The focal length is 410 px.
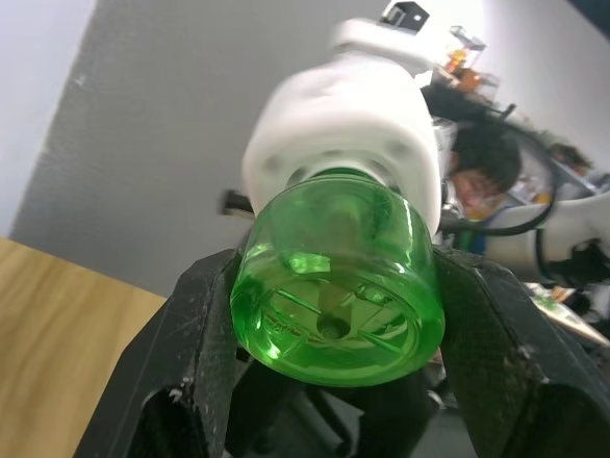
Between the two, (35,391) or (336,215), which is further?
(35,391)

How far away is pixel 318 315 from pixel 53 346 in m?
0.422

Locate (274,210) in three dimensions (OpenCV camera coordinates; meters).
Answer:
(-0.007, -0.004, 0.095)

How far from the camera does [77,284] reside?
0.491 m

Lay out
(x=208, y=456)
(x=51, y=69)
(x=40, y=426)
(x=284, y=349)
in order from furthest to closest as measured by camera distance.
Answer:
(x=51, y=69) > (x=40, y=426) > (x=284, y=349) > (x=208, y=456)

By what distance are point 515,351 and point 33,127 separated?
67.8 cm

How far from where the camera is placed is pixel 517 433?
2.46 inches

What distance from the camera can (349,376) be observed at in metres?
0.091

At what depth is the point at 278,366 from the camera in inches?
3.61

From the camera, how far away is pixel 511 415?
0.062 m

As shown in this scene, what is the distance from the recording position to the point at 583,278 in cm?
30.0

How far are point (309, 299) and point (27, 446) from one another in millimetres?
361

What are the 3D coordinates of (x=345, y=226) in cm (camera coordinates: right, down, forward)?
(0.8, -0.1, 8.3)

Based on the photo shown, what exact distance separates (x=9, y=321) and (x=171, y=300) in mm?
437

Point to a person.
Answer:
(479, 180)

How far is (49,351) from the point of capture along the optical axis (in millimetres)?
399

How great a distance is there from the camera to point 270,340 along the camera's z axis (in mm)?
89

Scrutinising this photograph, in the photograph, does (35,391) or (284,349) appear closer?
(284,349)
